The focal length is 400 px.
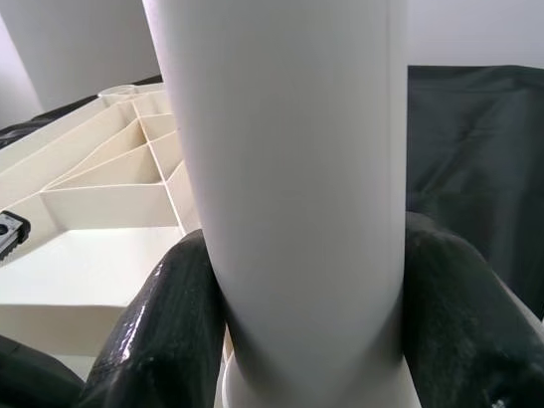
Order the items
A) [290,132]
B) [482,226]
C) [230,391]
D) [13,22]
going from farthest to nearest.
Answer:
[13,22], [482,226], [230,391], [290,132]

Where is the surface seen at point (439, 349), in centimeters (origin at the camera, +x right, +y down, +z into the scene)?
(2.6, 2.3, 6.3)

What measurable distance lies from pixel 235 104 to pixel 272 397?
54 mm

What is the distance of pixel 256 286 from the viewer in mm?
66

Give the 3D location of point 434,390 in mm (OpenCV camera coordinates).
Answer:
(27, 31, 66)

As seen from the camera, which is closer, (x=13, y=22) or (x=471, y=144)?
(x=471, y=144)

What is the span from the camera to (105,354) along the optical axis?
0.199ft

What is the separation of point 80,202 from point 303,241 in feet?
0.909

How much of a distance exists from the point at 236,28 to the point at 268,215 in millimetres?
26

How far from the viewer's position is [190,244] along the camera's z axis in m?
0.078

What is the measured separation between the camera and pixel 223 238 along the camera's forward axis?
6.6 cm

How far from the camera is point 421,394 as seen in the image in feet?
0.233

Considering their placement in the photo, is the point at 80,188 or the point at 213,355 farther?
the point at 80,188

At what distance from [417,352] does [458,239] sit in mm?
22

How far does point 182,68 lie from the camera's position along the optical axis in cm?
5.9

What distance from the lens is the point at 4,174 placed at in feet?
1.052

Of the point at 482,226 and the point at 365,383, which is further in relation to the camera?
the point at 482,226

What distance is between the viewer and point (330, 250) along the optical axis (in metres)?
0.061

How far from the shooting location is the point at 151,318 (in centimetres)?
6.3

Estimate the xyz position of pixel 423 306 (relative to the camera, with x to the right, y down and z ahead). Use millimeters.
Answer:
(25, 17, 68)

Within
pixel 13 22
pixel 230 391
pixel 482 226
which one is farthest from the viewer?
pixel 13 22

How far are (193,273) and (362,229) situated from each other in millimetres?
31

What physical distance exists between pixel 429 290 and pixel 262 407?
40mm
